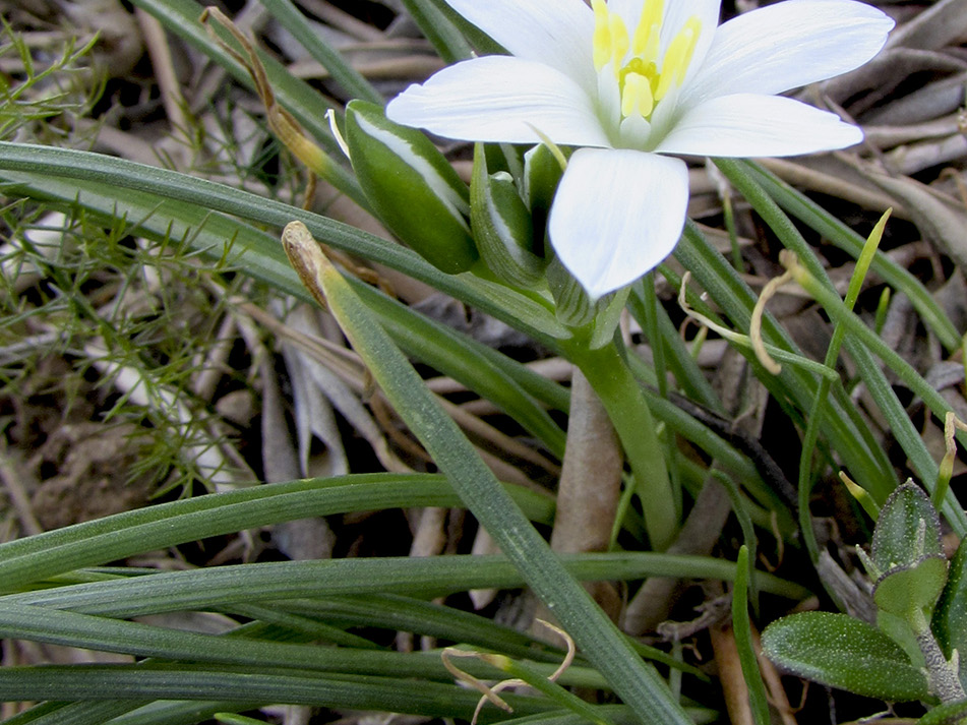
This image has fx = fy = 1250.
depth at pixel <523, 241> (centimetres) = 9.4
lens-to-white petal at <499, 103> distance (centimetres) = 8.8
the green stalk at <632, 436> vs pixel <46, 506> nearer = green stalk at <632, 436>
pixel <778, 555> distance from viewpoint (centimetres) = 13.6
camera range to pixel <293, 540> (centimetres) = 15.0
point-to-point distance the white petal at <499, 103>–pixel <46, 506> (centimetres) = 9.6
